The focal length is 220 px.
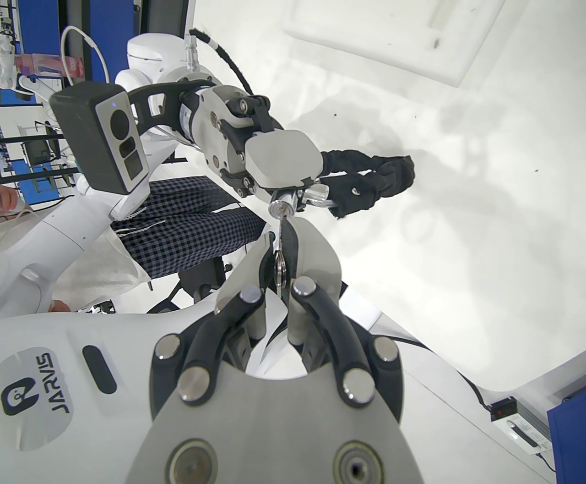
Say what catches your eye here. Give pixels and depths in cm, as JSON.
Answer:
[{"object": "key", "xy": [279, 270], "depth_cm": 11.3}]

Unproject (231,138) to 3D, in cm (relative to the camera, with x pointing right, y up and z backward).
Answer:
(-4.3, 6.8, -16.4)

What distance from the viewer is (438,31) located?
25.7cm

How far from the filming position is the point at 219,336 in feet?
0.228

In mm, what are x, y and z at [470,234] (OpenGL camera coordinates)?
(290, -10, -330)

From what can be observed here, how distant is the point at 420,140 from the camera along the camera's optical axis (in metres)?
0.336

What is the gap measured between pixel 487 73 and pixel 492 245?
24.3cm

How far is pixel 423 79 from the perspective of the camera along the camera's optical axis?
30.9cm

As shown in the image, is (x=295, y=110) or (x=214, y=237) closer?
(x=295, y=110)

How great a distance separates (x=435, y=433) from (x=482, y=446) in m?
0.244

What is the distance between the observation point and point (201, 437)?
0.047 m

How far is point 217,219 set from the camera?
917 millimetres

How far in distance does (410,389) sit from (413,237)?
4.330 feet

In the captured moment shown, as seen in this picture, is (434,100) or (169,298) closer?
(434,100)

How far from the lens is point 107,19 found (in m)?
1.241

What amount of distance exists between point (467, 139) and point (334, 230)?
0.271 m

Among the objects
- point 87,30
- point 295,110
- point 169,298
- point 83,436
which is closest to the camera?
point 83,436

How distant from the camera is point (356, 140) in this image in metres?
0.393
